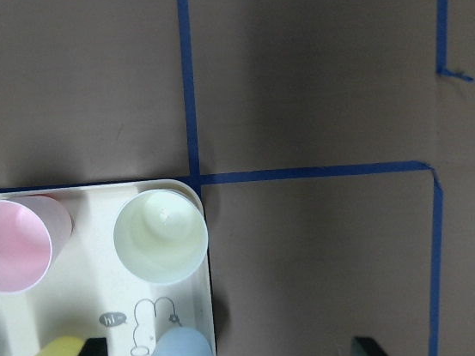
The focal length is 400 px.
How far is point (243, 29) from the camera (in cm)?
36.6
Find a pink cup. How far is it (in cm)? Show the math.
Location: (9, 239)
Endpoints: (9, 200), (21, 291)
Apparent size = √((21 - 9)² + (291 - 200)²) = 92 px
True size ≈ 8.1 cm
Distance from the camera = focal length · true size / apparent size = 400 · 8.1 / 92 = 35.2 cm
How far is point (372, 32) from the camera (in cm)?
36.7
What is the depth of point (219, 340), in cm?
42.1
